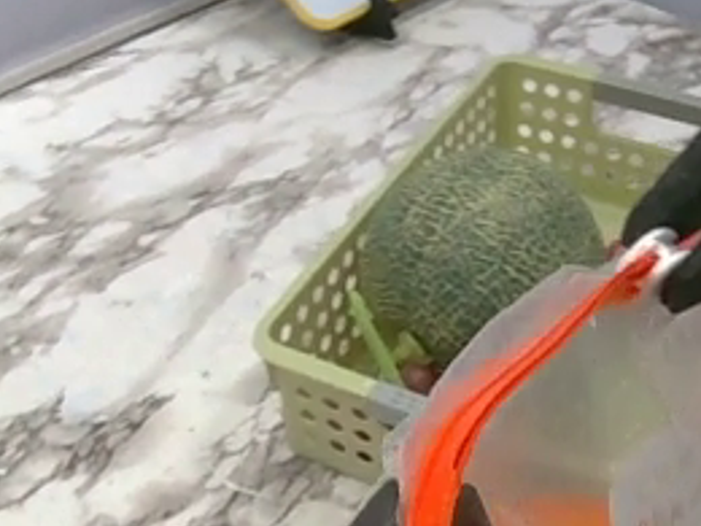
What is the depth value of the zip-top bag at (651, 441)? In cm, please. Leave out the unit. 21.2
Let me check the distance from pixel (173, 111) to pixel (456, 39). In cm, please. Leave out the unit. 23.1
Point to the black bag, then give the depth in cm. black bag not found
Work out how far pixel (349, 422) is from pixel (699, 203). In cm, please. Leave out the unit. 28.2
